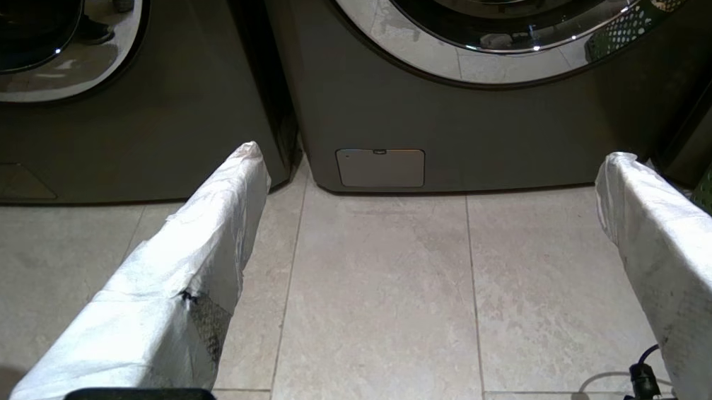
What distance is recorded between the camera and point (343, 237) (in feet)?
2.903

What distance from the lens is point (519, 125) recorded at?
2.445ft

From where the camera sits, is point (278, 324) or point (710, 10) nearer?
point (710, 10)

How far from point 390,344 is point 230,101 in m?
0.476

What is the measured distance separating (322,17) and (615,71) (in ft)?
1.456

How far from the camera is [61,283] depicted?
879 millimetres

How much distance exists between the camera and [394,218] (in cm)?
90.0

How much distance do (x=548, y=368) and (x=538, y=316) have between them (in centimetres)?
8.6

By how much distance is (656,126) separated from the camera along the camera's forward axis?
29.74 inches

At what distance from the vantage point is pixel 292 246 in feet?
2.899

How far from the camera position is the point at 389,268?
83.9 cm

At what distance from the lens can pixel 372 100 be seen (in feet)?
2.368

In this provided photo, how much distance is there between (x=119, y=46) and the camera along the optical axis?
66.6 cm

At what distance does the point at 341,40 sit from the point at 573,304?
577 mm

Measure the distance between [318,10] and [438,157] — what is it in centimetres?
34.1

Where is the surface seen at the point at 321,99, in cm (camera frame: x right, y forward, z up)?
(-5.3, 72.9, 16.1)

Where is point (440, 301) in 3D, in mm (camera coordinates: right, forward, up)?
(149, 790, -176)

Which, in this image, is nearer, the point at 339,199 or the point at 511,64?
the point at 511,64

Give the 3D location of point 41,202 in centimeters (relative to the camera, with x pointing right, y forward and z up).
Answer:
(-64.0, 97.6, -0.4)

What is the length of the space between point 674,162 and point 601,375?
441 mm
